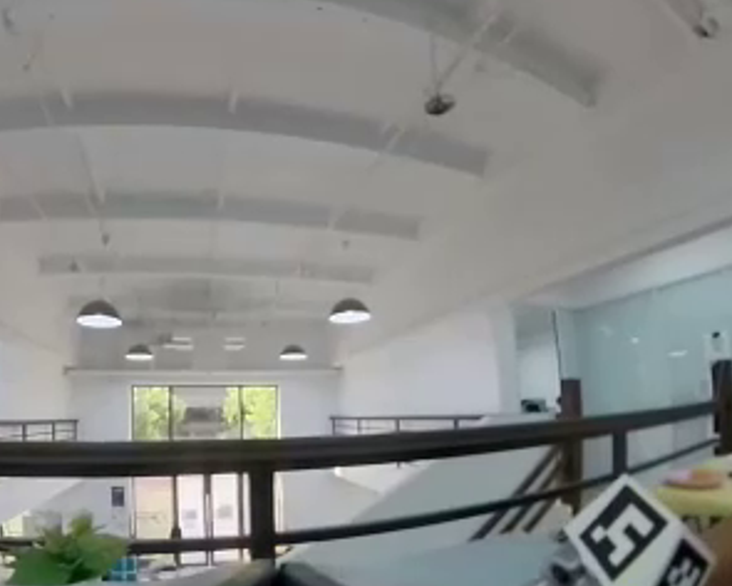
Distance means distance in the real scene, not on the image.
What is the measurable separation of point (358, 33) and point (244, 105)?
123.9 cm

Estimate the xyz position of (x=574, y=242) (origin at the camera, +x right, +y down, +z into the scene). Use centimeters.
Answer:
(203.7, -54.4, 368.1)

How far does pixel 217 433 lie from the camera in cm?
546.4

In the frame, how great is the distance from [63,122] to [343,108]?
2617 millimetres

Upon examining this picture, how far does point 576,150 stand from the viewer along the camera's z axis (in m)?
3.766

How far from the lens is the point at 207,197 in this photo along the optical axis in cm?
452.5

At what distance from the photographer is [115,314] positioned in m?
3.576

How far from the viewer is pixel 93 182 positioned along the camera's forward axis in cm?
366.6

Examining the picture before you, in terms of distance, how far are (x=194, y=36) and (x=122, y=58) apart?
62.9 centimetres

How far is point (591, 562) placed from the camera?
7.91 inches

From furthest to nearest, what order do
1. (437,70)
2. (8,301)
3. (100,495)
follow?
(100,495) > (8,301) > (437,70)

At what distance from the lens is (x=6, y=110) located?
241.8 centimetres

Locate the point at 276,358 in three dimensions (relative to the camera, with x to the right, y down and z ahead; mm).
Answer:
(-1533, 1127, 6324)

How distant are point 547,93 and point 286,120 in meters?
2.461

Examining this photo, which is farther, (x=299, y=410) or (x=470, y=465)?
(x=299, y=410)

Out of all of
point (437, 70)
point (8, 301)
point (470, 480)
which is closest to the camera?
point (470, 480)

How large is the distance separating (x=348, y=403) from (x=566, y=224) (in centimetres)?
475.7

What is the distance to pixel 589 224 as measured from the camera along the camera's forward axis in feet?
11.688

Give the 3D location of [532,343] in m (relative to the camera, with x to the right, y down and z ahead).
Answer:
(2.504, 0.685, 5.611)

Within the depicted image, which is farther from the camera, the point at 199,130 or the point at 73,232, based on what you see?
the point at 73,232

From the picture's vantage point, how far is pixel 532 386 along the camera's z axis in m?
5.471

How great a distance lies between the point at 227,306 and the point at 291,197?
7.586ft

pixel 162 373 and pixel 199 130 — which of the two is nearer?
pixel 199 130
